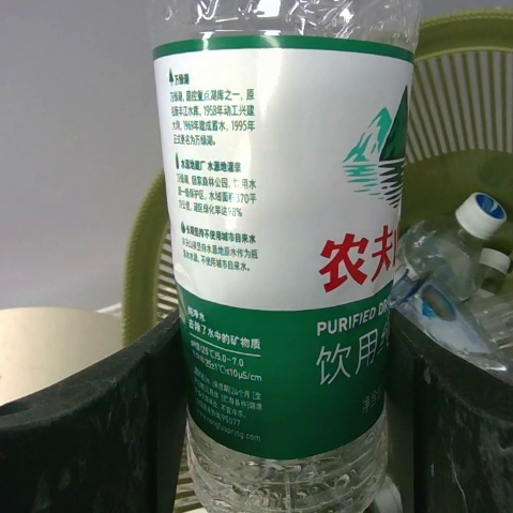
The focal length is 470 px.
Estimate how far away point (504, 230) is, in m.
0.361
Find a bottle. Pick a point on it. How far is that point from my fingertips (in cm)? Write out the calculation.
Where the fingertips would meet: pixel (287, 316), depth ~ 14.9 cm
Bottle: pixel (284, 71), depth ~ 8.1 cm
Forward = object depth - fingertip depth = 8.1 - 14.9 = -6.8 cm
Right of the fingertips ~ 0.3 cm
Down from the fingertips ~ -5.1 cm
Straight-line distance = sqrt(forward**2 + right**2 + down**2) = sqrt((-6.8)**2 + 0.3**2 + (-5.1)**2) = 8.5 cm
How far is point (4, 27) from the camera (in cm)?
24.9
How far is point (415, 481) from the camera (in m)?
0.093
